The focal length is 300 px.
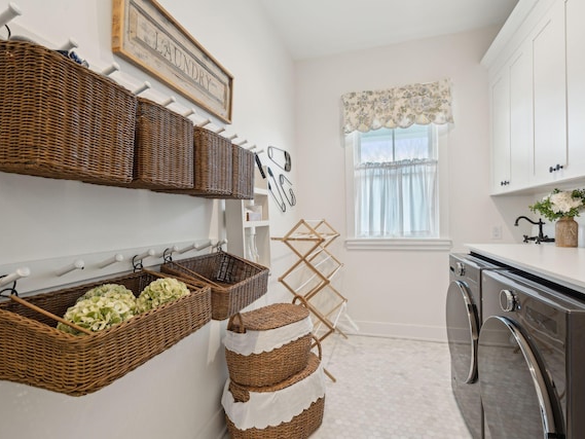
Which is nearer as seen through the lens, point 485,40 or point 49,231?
point 49,231

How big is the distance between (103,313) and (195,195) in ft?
2.54

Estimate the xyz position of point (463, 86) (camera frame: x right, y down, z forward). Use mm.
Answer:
(1522, -1185, 2685)

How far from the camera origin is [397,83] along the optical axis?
112 inches

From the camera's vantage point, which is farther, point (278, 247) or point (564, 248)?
point (278, 247)

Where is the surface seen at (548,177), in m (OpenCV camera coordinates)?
(1.44, -0.24, 1.70)

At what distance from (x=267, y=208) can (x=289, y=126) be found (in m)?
1.21

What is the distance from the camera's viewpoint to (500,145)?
93.5 inches

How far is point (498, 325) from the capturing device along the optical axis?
1.06 m

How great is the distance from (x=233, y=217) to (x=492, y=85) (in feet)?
7.98

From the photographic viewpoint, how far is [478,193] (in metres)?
2.66

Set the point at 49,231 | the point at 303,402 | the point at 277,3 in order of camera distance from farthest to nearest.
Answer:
the point at 277,3 > the point at 303,402 > the point at 49,231

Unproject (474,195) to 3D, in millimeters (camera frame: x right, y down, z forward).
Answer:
(1614, -210, 2672)

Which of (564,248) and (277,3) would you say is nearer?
(564,248)

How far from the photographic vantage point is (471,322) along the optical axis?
1340mm

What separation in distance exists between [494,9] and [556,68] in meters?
1.21

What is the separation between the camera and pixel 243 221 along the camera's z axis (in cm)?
166

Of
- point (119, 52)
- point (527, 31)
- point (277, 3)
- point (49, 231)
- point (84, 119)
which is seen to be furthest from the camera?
point (277, 3)

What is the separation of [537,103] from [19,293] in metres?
2.53

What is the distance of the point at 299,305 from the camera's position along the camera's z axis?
183 cm

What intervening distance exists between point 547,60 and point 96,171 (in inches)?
88.9

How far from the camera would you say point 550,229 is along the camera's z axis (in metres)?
2.33

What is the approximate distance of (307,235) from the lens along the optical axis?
2446 millimetres
